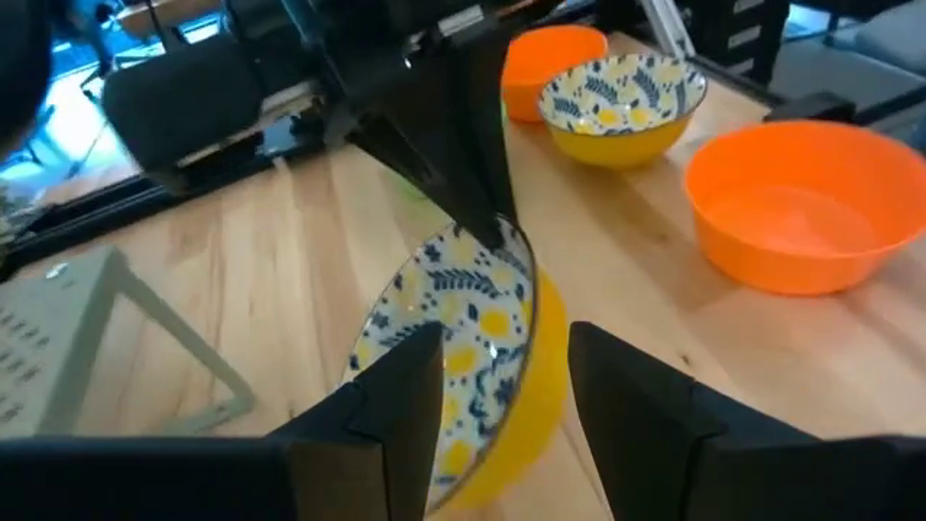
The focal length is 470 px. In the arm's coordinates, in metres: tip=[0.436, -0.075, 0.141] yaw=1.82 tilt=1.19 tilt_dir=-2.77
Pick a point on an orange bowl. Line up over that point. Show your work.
Orange bowl: pixel (805, 188)
Where the gripper would land: below the picture
Gap right in the picture ~ 0.178 m
Gap up in the picture ~ 0.190 m
Picture right, in the arm's axes = (cos(yaw), sin(yaw)) = (cos(1.82), sin(1.82)) = (-0.247, 0.969)
Picture up, in the arm's axes = (-sin(yaw), cos(yaw)) = (-0.969, -0.247)
Move = gap right * picture right + gap up * picture up = 0.178 * (-0.247, 0.969) + 0.190 * (-0.969, -0.247) = (-0.228, 0.126) m
Target = tip + move = (0.436, -0.075) + (-0.228, 0.126) = (0.208, 0.051) m
Distance to move = sqrt((-0.228)**2 + 0.126**2) = 0.260 m
Lined up already (within 0.02 m)? 0.260 >= 0.02, so no
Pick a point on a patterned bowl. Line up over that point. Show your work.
Patterned bowl: pixel (618, 103)
Where the gripper would land: below the picture
Gap right in the picture ~ 0.090 m
Gap up in the picture ~ 0.314 m
Picture right, in the arm's axes = (cos(yaw), sin(yaw)) = (cos(1.82), sin(1.82)) = (-0.247, 0.969)
Picture up, in the arm's axes = (-sin(yaw), cos(yaw)) = (-0.969, -0.247)
Move = gap right * picture right + gap up * picture up = 0.090 * (-0.247, 0.969) + 0.314 * (-0.969, -0.247) = (-0.326, 0.010) m
Target = tip + move = (0.436, -0.075) + (-0.326, 0.010) = (0.110, -0.065) m
Distance to move = sqrt((-0.326)**2 + 0.010**2) = 0.326 m
Lined up already (within 0.02 m)? 0.326 >= 0.02, so no
